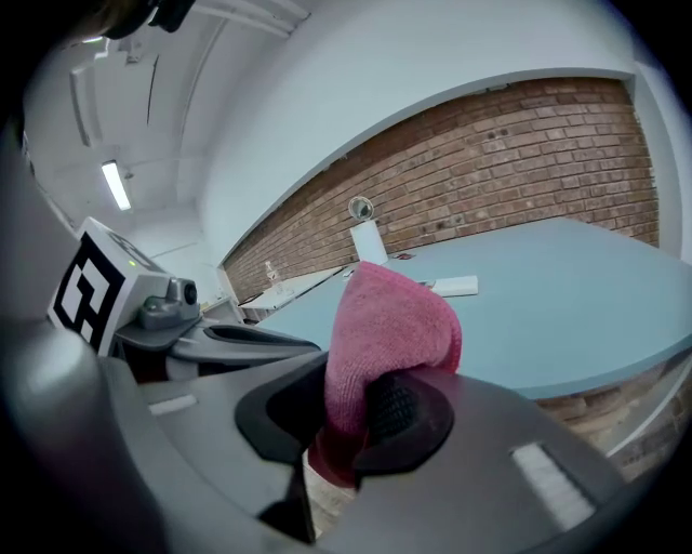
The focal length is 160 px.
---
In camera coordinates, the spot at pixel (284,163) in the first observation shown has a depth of 990 mm.
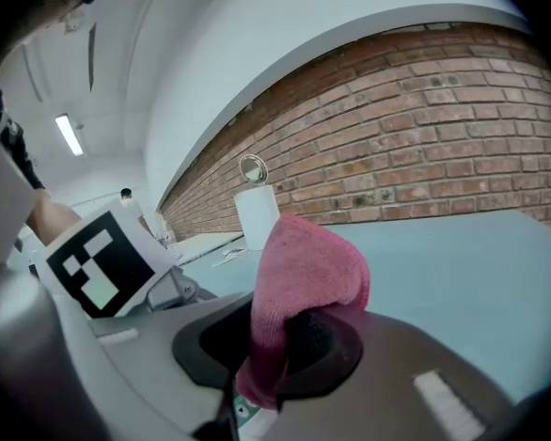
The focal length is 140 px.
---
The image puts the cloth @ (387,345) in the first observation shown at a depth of 80 mm.
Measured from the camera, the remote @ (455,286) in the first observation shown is 292 mm away.
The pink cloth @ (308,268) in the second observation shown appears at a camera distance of 92 mm.
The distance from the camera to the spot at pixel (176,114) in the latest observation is 901 mm.
